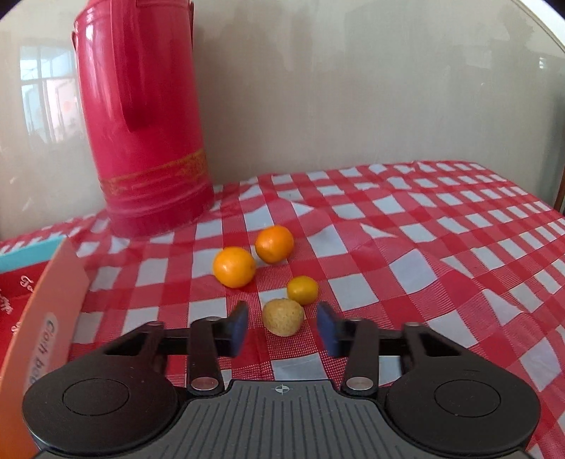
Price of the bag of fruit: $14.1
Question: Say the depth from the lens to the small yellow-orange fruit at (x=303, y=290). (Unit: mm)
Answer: 178 mm

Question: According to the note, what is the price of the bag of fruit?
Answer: $14.1

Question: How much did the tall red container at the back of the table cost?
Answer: The photo doesn't show what it cost, so I can't tell.

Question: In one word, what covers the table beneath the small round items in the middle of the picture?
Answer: Tablecloth

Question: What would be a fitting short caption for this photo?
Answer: Small round fruits on a checked tablecloth

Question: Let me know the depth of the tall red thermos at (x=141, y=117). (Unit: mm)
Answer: 207 mm

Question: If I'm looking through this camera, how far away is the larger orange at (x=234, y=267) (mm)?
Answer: 193 mm

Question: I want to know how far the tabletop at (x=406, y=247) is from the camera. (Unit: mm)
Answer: 212 mm

